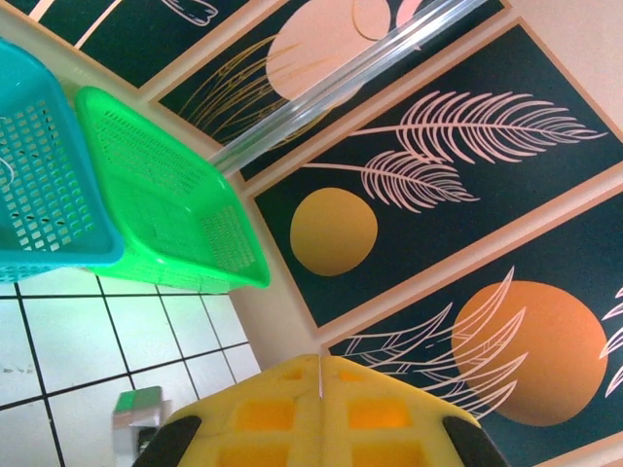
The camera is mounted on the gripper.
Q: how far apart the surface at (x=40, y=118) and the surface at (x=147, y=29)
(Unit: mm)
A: 197
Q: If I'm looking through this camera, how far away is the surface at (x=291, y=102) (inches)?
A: 31.3
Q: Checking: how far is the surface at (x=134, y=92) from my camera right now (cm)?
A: 59.7
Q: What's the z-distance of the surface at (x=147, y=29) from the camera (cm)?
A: 51.5
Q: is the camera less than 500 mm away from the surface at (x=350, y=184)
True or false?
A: false
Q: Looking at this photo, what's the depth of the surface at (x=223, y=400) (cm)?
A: 7.0
